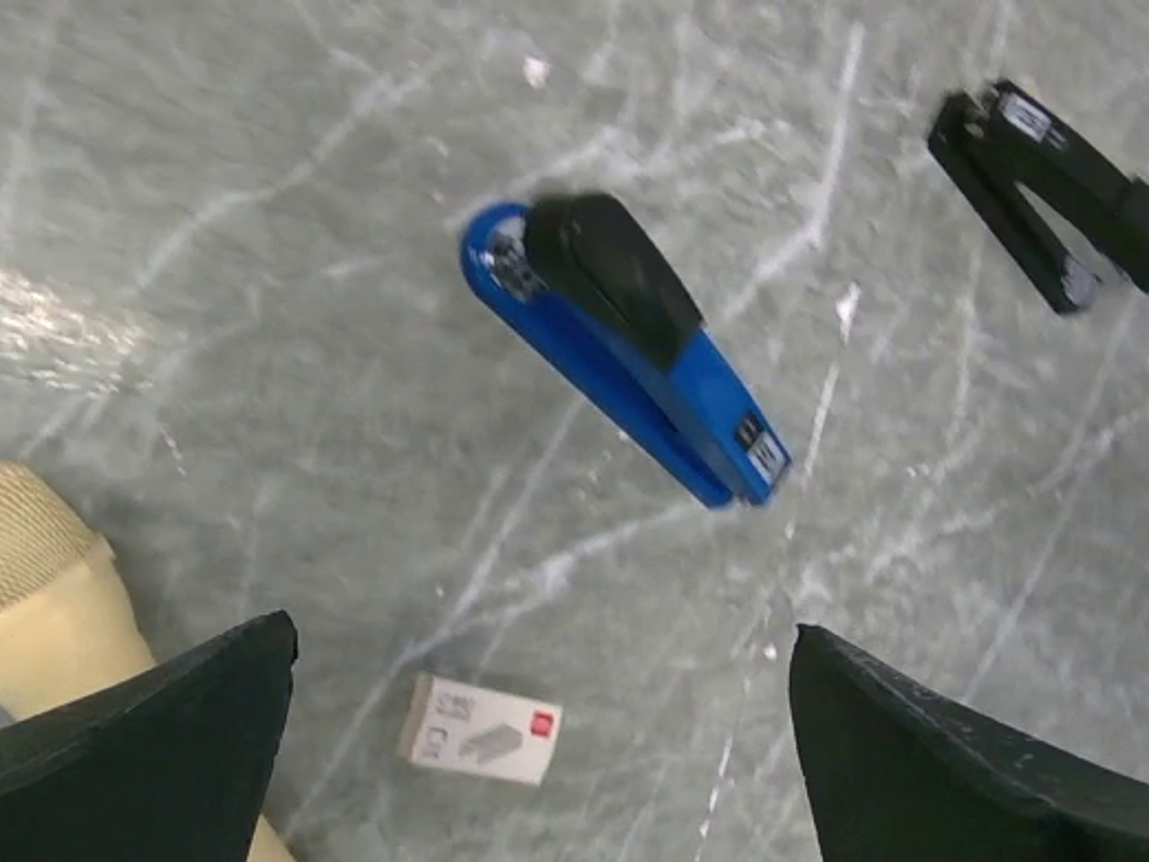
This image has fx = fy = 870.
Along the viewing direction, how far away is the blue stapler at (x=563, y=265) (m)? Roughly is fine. Somewhere near 0.26 metres.
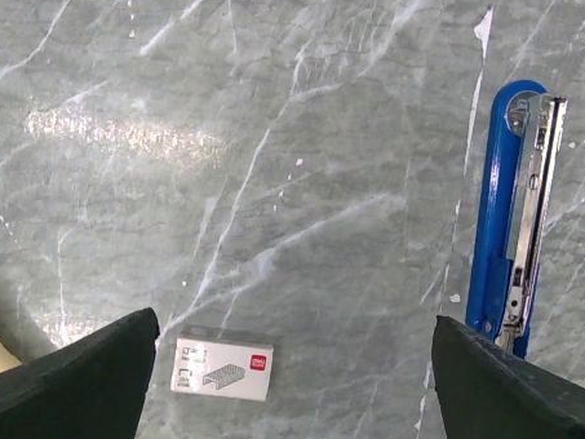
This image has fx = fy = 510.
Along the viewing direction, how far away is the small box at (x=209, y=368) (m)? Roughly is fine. Somewhere near 0.28 metres.
